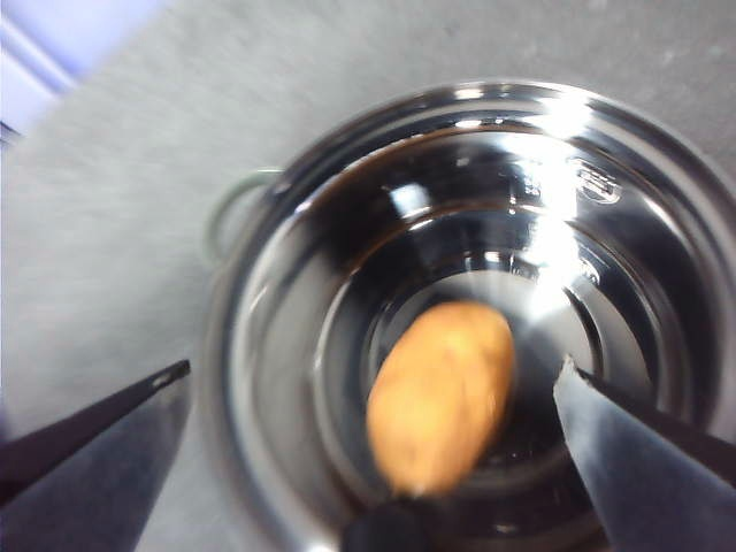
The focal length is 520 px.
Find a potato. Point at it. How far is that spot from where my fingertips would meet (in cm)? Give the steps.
Where the fingertips would meet: at (376, 374), depth ≈ 13.4 cm
Potato: at (441, 391), depth ≈ 23.0 cm
Forward = object depth - fingertip depth = 23.0 - 13.4 = 9.6 cm
Right of the fingertips ≈ 2.8 cm
Down from the fingertips ≈ 2.6 cm
Distance = √(forward² + right² + down²) = √(9.6² + 2.8² + 2.6²) = 10.3 cm
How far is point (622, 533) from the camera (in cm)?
10.5
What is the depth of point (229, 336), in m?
0.245
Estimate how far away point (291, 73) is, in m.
0.490
